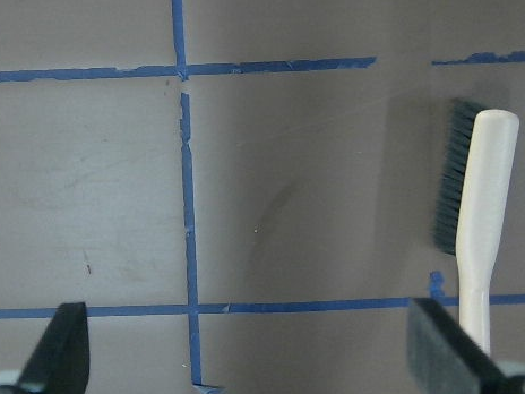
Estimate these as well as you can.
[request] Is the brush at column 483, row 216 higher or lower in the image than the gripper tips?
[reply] Higher.
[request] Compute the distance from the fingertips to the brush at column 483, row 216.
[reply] 38.2cm.
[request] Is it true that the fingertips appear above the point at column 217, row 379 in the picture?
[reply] Yes.
